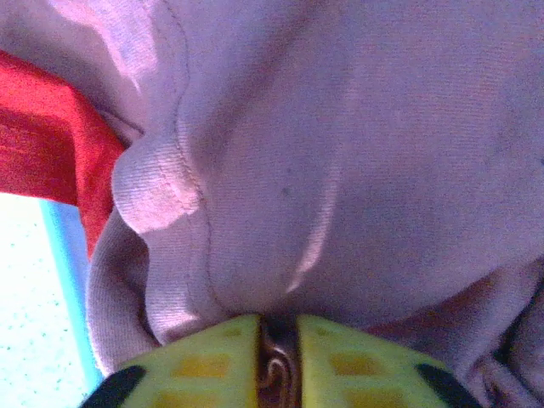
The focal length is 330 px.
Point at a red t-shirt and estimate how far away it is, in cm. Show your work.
Position in the image: (51, 119)
Edges: (16, 194), (86, 99)
Size in the image = √((86 − 16)² + (194 − 99)²) = 118 px
Actual size ≈ 3.9 cm
Depth = focal length × actual size / size in the image = 330 × 3.9 / 118 = 10.9 cm
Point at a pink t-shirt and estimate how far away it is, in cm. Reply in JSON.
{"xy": [340, 153], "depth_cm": 7.9}
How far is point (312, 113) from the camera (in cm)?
7.9
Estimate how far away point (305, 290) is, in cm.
8.5
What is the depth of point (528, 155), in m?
0.076
